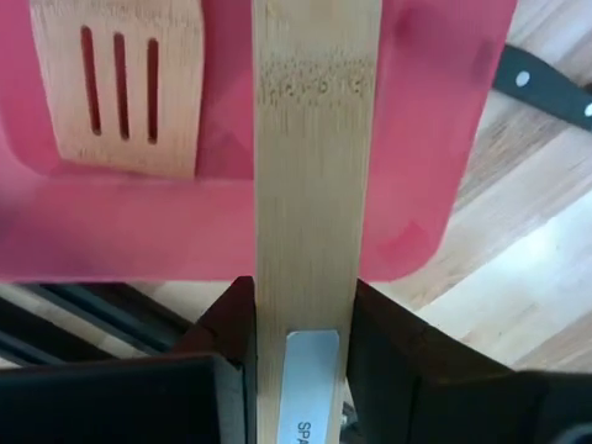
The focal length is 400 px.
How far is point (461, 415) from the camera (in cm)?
4.6
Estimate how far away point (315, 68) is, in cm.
7.1
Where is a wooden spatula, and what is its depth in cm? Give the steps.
Position in the image: (120, 47)
Edge pixels: (46, 88), (201, 88)
Apparent size = 201 − 46 = 155 px
Real size ≈ 6.1 cm
Distance = focal length × real size / apparent size = 400 × 6.1 / 155 = 15.7 cm
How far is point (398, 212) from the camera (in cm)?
16.3
